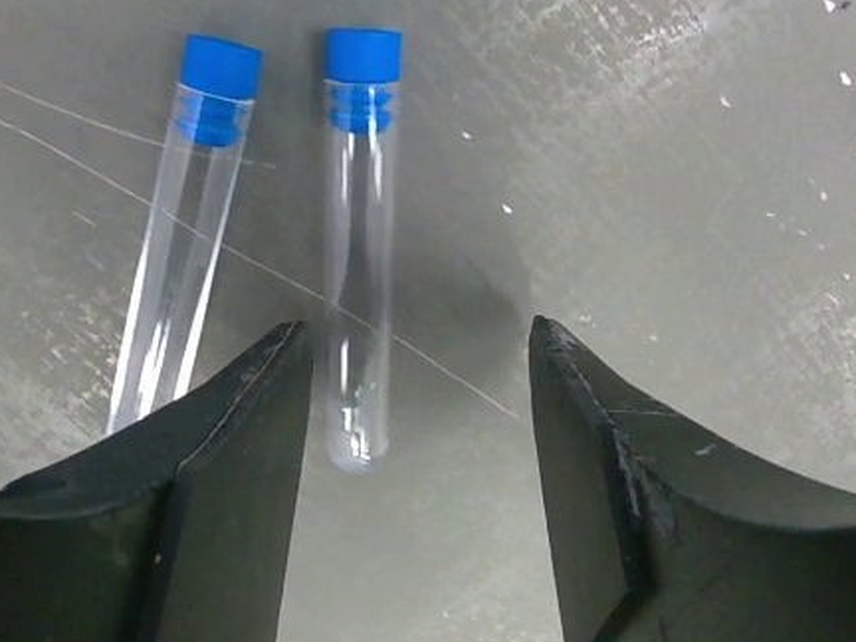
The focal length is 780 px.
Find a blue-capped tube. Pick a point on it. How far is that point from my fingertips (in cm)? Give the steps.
Where the fingertips would meet: at (417, 340), depth ≈ 14.9 cm
Blue-capped tube: at (197, 175), depth ≈ 14.1 cm
Forward = object depth − fingertip depth = 14.1 − 14.9 = -0.8 cm
Right of the fingertips ≈ -4.0 cm
Down from the fingertips ≈ -3.1 cm
Distance = √(forward² + right² + down²) = √((-0.8)² + (-4.0)² + (-3.1)²) = 5.1 cm
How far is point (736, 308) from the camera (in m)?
0.163
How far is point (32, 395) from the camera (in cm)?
14.9
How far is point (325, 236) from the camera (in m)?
0.147
